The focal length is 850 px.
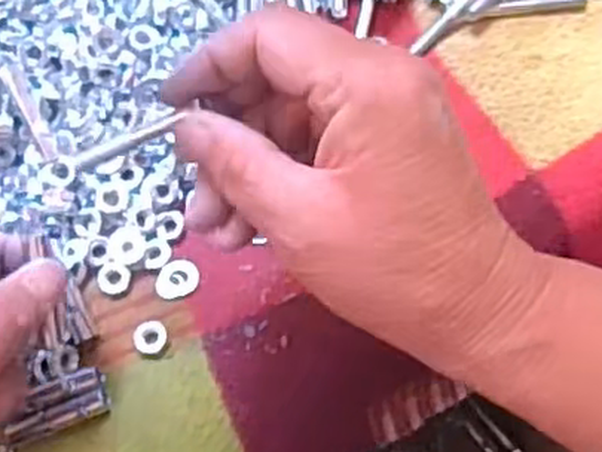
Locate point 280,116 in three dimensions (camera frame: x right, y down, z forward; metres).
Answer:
(-0.007, -0.037, 0.287)

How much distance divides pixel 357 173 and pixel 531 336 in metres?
0.070

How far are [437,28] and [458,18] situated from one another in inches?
0.43

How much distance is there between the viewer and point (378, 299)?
0.814 feet

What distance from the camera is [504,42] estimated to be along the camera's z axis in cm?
40.6

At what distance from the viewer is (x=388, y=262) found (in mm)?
241

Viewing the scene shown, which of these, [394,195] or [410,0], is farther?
[410,0]

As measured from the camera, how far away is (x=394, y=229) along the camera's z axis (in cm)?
23.9

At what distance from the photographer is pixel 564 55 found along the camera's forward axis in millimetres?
403

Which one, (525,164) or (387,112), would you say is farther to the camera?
(525,164)

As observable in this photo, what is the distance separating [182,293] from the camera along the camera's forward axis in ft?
1.211

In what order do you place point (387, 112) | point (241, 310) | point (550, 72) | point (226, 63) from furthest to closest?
1. point (550, 72)
2. point (241, 310)
3. point (226, 63)
4. point (387, 112)

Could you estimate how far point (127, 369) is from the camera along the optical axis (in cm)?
36.1

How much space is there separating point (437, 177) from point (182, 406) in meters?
0.167

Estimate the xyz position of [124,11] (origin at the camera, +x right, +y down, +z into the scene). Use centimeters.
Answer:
(-8.1, -9.9, 39.5)

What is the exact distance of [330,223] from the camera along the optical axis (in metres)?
0.243

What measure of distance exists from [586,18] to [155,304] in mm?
246

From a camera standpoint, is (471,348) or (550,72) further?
(550,72)

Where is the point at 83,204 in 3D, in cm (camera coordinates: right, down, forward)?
(-9.5, -0.9, 37.7)

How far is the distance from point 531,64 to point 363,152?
0.635 ft

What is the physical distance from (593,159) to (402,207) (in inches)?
7.08

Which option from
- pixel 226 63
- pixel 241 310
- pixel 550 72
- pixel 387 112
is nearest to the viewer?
pixel 387 112

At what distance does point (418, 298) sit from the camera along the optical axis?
24.4 cm
